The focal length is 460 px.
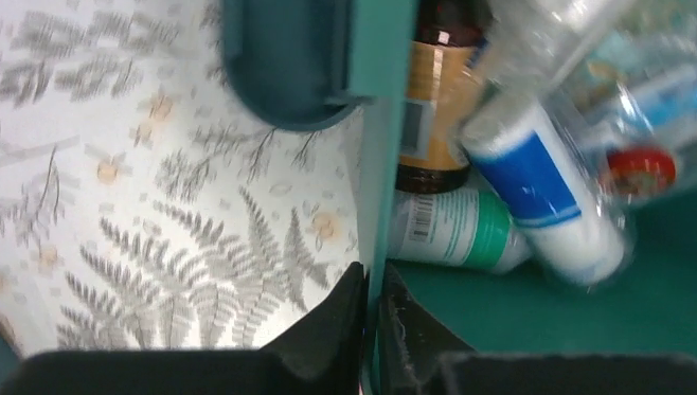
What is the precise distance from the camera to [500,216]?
173 millimetres

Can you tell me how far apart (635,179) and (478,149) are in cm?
6.8

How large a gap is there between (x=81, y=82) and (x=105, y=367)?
21.6 centimetres

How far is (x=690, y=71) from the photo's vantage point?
0.507ft

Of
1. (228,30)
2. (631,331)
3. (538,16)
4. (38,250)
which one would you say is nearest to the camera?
(538,16)

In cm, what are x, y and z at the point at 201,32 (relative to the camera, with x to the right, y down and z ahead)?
(-6.4, -7.3, 20.8)

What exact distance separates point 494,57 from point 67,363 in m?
0.142

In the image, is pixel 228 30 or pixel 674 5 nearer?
pixel 674 5

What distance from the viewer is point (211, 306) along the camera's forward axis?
9.92 inches

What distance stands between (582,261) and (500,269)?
0.031 meters

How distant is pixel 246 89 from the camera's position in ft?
0.711

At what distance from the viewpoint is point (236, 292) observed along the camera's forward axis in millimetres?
250

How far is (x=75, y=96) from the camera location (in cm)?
21.5

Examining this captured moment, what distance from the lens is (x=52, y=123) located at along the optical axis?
219mm

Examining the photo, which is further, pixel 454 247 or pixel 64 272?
pixel 64 272

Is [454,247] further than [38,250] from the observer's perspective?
No

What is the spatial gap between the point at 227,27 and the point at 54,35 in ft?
0.243

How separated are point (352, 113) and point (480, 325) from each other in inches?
4.50

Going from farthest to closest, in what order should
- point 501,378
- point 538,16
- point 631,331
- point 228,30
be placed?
point 228,30 > point 631,331 > point 538,16 > point 501,378

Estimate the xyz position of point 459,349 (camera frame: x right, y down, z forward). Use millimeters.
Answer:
(20, 27, 79)

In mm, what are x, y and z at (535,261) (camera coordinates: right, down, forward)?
(81, 27, 193)

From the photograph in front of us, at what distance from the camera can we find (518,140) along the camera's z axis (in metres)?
0.148

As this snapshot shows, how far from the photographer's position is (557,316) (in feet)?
0.546
